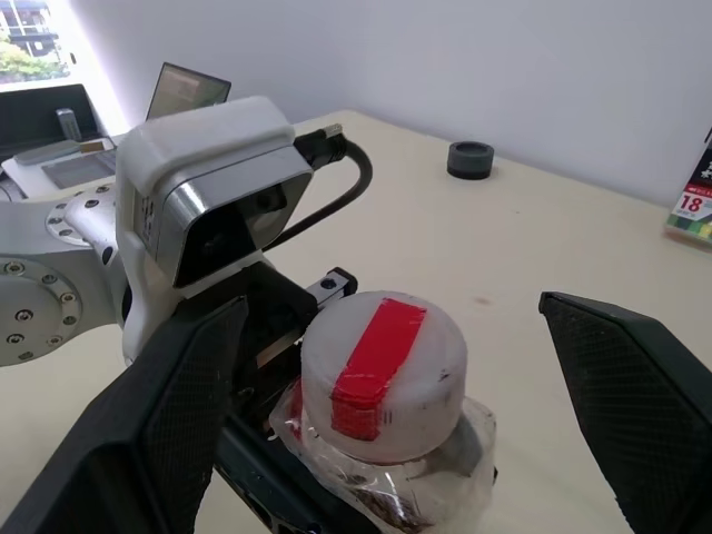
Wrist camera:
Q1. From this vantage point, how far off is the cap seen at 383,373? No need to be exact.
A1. 9 centimetres.

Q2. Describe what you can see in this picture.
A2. Another robot arm with a camera mounted on it holds a clear container with a white lid and a strip of red tape above a pale table, with black gripper fingers at both sides of the view.

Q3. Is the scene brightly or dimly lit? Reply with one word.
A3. Brightly

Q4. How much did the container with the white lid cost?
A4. I can't tell its cost from the photo.

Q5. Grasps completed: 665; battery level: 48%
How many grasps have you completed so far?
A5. 665 grasps

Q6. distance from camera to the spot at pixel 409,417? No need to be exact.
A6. 9 centimetres.

